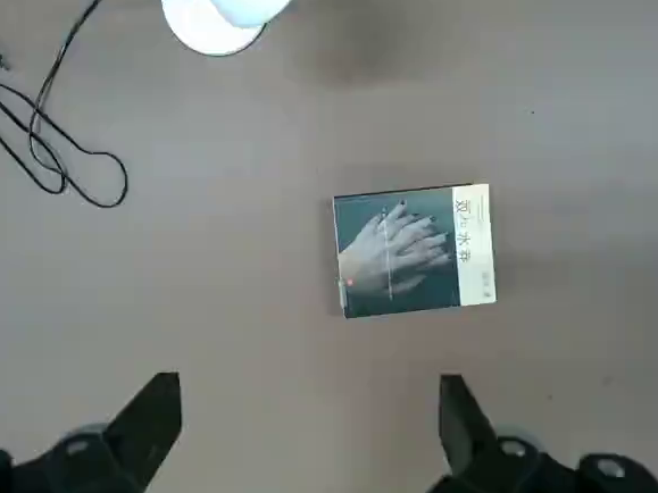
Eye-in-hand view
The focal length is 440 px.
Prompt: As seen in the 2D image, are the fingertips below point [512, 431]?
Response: No.

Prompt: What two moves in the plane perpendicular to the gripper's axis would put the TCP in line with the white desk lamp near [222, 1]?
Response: It's 8.0 cm left and 20.4 cm up in the gripper's frame.

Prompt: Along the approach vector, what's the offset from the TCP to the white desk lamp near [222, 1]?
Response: Roughly 19.7 cm ahead of the tips.

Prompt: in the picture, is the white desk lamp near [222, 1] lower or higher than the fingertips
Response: The white desk lamp near [222, 1] is higher in the picture.

